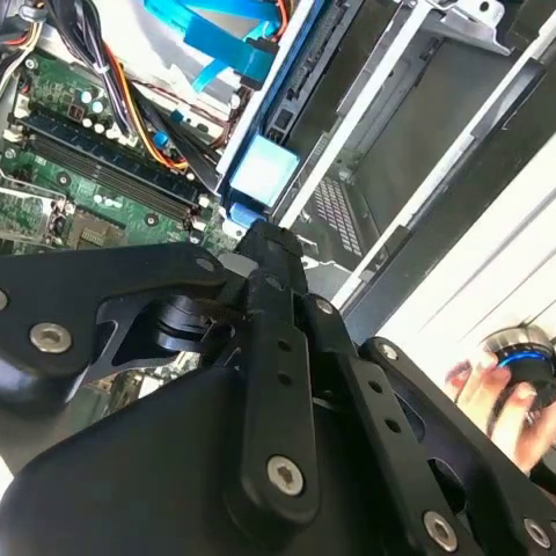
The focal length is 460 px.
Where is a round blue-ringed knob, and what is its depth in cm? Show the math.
Position in the image: (520, 353)
Opposite edges: (510, 327), (542, 408)
Apparent size = √((542 − 510)² + (408 − 327)²) = 87 px
True size ≈ 7.7 cm
Distance from the camera = focal length × true size / apparent size = 460 × 7.7 / 87 = 40.7 cm
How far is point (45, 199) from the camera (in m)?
0.369
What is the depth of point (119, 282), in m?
0.095
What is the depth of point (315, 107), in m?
0.196
